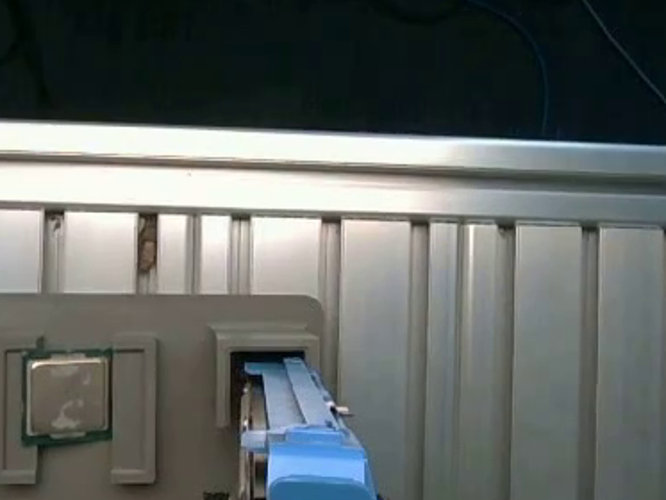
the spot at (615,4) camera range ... 1.26 meters.
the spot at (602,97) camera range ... 1.25 meters.
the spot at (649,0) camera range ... 1.27 meters.
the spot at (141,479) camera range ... 0.28 meters.
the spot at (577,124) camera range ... 1.25 meters.
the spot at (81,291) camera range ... 0.30 meters.
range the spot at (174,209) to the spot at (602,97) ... 1.11 meters.
